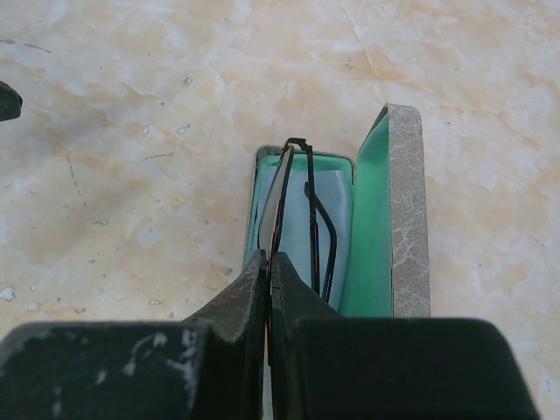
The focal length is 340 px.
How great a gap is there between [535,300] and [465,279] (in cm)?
5.1

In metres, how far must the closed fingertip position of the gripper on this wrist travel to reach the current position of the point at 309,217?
0.05

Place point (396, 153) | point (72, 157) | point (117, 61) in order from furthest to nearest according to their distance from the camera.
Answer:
point (117, 61) > point (72, 157) > point (396, 153)

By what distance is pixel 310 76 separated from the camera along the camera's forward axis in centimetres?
25.7

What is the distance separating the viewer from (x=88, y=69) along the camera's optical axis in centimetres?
24.1

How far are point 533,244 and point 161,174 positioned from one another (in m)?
0.26

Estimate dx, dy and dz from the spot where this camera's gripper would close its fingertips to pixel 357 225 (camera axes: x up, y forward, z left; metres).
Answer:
(0.013, 0.050, -0.048)

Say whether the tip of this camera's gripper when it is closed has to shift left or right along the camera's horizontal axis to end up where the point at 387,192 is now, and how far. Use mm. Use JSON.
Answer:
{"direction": "right", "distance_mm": 51}

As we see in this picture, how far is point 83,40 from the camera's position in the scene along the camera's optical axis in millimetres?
247

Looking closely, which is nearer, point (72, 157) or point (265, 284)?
point (265, 284)

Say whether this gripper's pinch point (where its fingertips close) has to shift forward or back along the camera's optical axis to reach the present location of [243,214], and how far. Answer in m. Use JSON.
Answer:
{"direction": "forward", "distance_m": 0.076}

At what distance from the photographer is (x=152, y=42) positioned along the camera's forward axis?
0.25 metres

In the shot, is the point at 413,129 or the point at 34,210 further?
the point at 34,210

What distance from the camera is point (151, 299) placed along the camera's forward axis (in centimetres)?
20.6

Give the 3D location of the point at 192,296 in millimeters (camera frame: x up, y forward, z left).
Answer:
(-51, 209, 53)

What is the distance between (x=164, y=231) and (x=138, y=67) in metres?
0.12

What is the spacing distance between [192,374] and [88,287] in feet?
0.68

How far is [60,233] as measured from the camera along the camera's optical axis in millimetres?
211

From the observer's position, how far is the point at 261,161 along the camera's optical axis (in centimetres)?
22.1

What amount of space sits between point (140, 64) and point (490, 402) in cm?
27.7

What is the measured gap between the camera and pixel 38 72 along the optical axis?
0.776 ft

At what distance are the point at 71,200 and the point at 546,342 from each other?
0.32m

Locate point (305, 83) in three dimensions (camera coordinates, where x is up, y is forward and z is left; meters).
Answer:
(0.096, 0.255, -0.019)

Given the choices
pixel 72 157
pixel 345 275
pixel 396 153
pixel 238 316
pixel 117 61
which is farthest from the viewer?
pixel 117 61

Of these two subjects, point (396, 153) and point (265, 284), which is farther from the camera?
point (396, 153)

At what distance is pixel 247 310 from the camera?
0.277 ft

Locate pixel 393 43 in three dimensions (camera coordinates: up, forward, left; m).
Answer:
(0.136, 0.273, -0.091)
